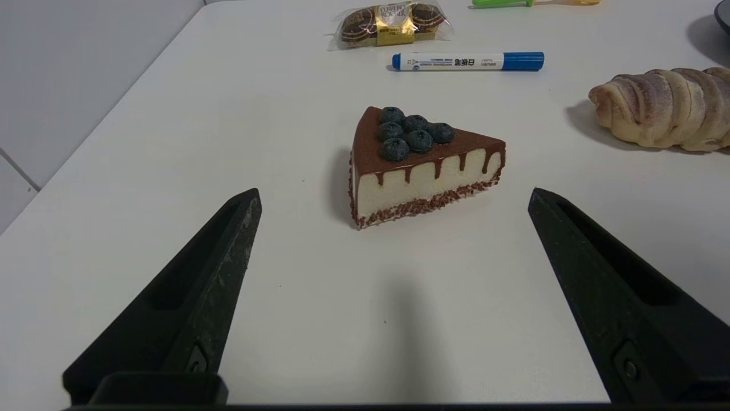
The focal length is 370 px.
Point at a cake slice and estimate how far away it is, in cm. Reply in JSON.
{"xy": [404, 183], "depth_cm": 26.0}
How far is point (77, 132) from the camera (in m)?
0.381
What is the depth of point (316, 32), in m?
0.532
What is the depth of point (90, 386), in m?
0.067
